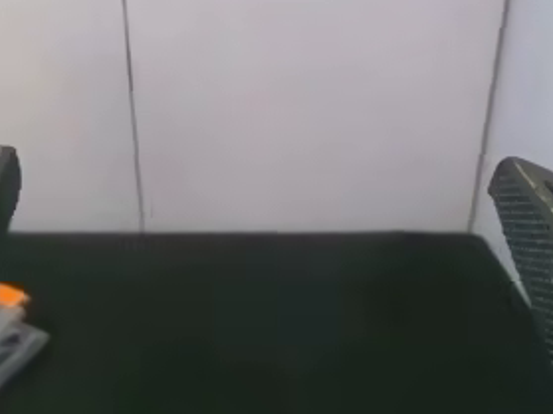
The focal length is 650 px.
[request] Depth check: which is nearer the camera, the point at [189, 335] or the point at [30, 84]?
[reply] the point at [189, 335]
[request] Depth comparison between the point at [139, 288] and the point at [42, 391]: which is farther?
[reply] the point at [139, 288]
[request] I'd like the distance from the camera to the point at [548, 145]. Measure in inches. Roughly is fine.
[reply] 24 inches
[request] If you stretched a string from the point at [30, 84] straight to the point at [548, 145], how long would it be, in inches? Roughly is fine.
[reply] 21 inches
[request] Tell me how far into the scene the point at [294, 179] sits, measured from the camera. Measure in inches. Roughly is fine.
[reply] 30 inches
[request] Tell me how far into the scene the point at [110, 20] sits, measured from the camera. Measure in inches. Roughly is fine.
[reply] 26 inches
